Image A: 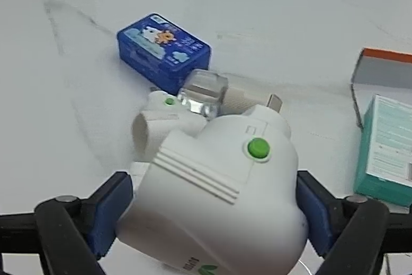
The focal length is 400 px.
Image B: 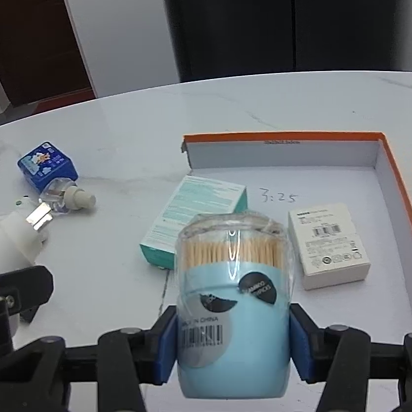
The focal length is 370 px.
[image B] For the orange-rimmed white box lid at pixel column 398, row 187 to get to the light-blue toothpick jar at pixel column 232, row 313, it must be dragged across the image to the left.
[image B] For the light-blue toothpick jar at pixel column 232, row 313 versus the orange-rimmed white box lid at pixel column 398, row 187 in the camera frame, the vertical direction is down.
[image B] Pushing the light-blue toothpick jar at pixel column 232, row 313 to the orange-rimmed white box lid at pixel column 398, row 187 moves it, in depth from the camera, farther
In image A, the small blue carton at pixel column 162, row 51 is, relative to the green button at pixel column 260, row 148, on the left.
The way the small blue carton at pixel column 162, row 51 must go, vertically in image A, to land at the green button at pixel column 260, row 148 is down.
